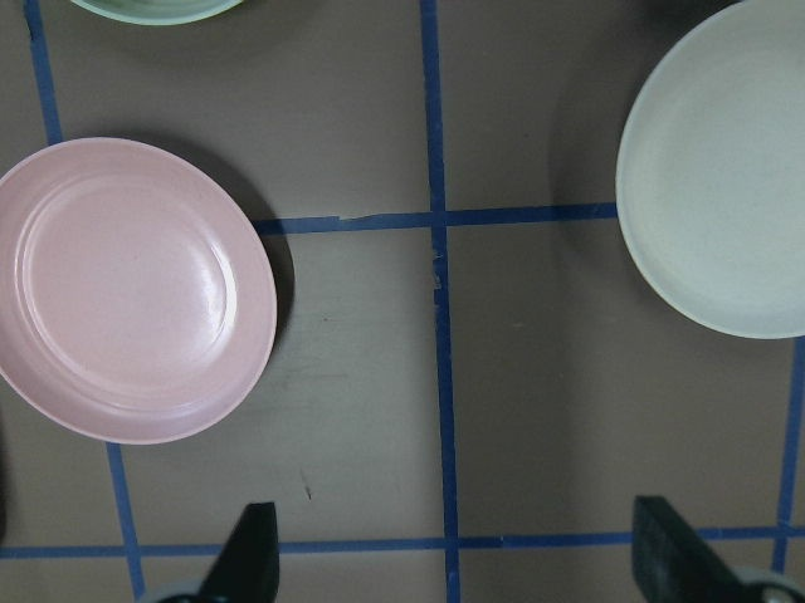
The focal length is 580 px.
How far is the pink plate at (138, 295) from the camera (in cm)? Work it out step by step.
True size ≈ 20.4 cm
Opposite edges: (138, 143), (138, 442)
Apparent size = 442 - 143 = 299 px
Depth = focal length * true size / apparent size = 580 * 20.4 / 299 = 39.6 cm
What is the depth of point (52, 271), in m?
0.40
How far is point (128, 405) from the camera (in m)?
0.41
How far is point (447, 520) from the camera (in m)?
0.43
